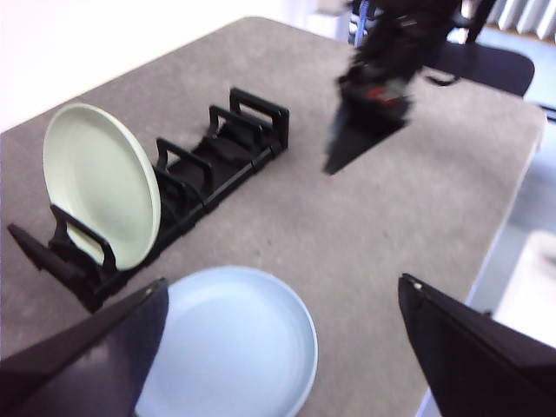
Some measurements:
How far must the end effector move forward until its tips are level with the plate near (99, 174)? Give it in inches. 13.8 inches
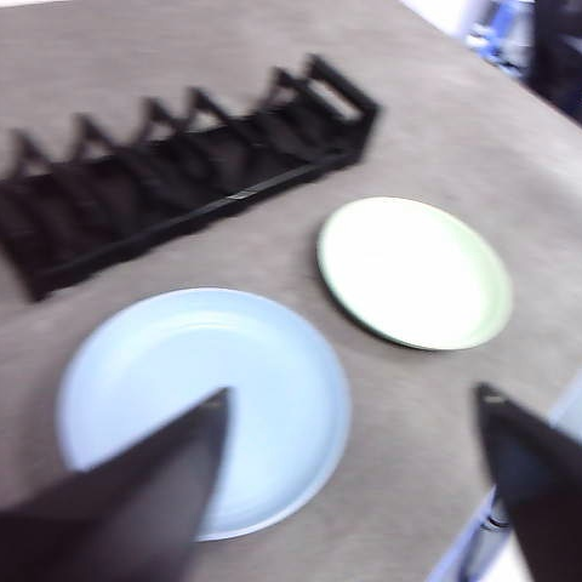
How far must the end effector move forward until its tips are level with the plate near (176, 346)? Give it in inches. 11.0 inches
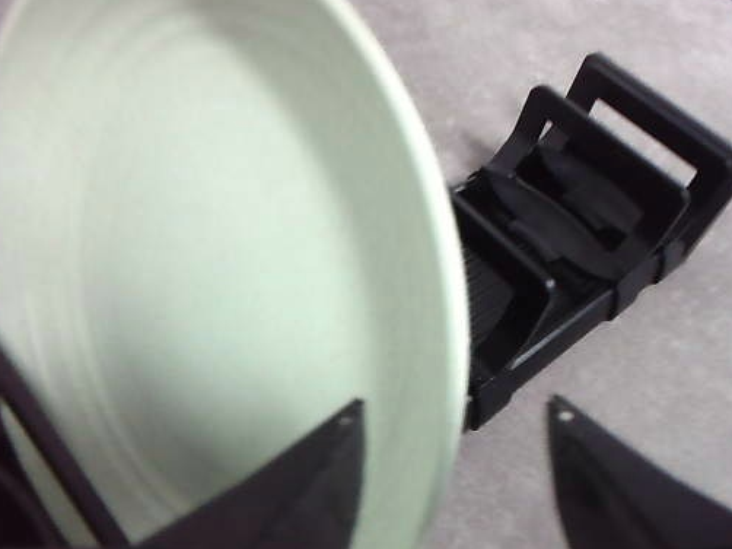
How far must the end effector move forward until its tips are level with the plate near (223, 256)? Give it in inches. 2.7 inches
